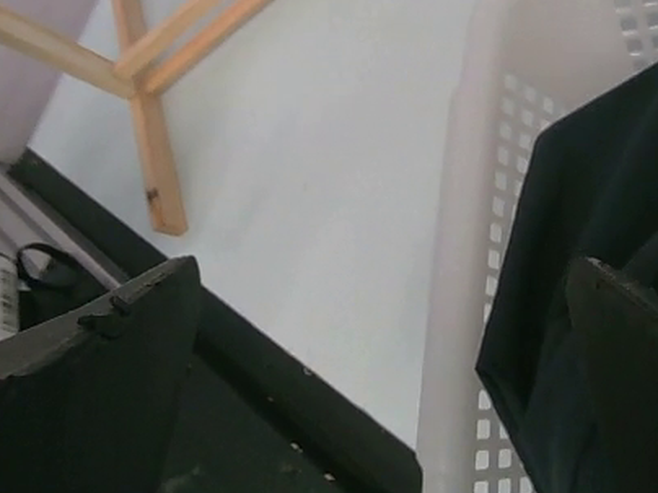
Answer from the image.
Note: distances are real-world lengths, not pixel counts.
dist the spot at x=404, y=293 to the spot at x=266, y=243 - 12 centimetres
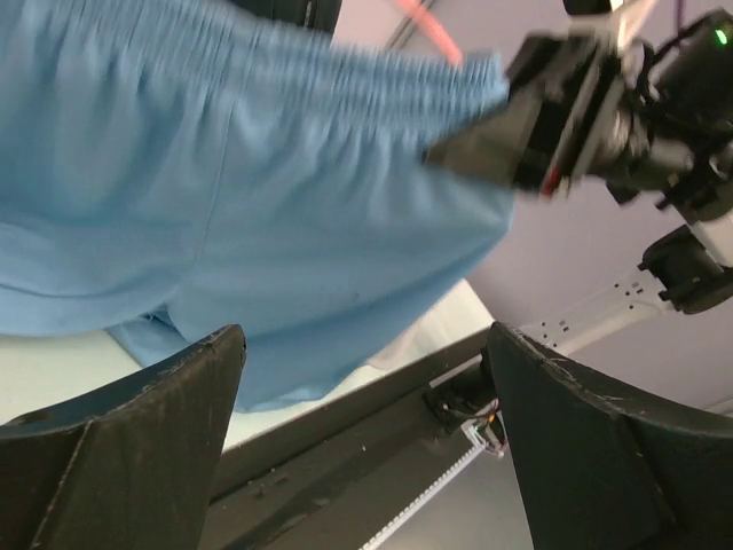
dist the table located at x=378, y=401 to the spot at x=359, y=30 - 83 centimetres
